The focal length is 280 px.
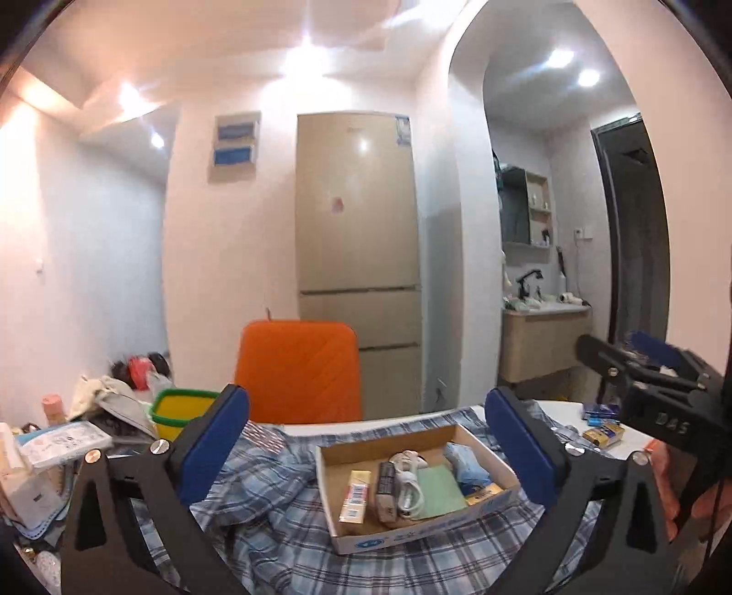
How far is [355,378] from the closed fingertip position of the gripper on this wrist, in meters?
0.559

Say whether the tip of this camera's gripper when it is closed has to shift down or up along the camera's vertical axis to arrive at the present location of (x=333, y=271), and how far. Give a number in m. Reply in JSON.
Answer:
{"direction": "up", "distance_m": 0.171}

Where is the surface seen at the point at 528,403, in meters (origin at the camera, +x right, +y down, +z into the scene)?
(0.347, 0.207, 0.498)

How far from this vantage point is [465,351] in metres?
1.318

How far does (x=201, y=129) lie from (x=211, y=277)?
40.10 inches

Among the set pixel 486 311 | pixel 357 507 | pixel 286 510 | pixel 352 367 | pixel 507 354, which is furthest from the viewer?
pixel 507 354

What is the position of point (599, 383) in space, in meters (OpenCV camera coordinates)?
(1.663, 0.548, 1.416)

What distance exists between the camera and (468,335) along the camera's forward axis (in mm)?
1313

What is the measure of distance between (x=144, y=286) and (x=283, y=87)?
8.479 ft

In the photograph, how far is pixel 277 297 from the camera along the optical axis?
5.123ft

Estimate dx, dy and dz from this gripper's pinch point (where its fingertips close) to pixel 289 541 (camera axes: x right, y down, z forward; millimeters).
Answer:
(-81, 219, 84)

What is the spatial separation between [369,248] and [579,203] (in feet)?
5.786

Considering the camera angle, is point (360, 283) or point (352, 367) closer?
point (352, 367)

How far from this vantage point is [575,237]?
1.670 meters

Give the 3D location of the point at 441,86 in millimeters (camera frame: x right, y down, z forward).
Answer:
(439, -1253, 1199)

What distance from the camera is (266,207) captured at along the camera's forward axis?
1493mm

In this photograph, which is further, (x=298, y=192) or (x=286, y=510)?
(x=298, y=192)

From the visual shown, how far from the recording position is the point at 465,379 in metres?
1.338

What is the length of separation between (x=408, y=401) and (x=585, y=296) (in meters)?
1.568

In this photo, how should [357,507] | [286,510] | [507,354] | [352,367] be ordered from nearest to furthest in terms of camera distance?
[357,507] < [286,510] < [352,367] < [507,354]

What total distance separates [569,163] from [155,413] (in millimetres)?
2663

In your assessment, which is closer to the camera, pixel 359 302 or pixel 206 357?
pixel 359 302

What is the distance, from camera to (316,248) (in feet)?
3.537

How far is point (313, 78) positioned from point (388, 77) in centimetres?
52.2

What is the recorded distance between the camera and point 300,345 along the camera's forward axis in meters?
0.712

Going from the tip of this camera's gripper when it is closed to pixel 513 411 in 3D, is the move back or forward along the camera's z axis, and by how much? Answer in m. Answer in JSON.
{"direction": "back", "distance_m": 0.046}

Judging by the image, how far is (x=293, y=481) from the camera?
0.323 meters
